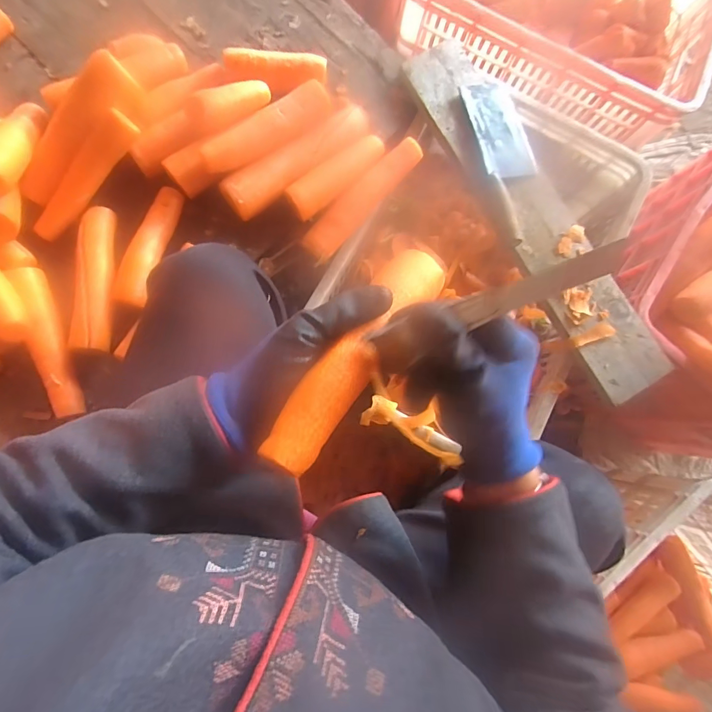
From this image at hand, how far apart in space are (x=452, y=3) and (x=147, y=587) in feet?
2.725

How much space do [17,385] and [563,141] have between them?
82.0cm

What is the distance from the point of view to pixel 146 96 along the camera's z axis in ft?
1.638

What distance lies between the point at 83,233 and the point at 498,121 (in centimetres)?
56.3

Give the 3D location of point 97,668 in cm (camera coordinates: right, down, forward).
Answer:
(-9.0, 10.8, 14.1)

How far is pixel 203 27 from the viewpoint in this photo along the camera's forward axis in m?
0.574

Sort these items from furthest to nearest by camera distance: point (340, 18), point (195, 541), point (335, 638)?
point (340, 18) → point (195, 541) → point (335, 638)

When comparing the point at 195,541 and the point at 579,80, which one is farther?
the point at 579,80

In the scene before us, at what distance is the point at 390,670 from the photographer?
0.678 feet

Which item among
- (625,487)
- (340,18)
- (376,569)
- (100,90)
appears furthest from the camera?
(625,487)

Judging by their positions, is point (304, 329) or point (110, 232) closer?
point (304, 329)

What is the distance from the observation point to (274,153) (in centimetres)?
50.0

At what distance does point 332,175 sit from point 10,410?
481mm

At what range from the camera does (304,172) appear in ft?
1.696

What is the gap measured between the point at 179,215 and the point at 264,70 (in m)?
0.217

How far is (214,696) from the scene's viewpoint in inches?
6.84

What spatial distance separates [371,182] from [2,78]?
1.600 feet

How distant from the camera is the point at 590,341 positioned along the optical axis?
1.741 ft

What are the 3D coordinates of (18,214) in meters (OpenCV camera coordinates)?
(-0.394, -0.165, 0.476)

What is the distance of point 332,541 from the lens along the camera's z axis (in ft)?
1.101

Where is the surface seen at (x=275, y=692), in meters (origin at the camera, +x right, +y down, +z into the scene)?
(-0.035, 0.144, 0.174)

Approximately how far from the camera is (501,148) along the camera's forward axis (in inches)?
22.32

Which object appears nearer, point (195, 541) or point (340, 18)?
point (195, 541)
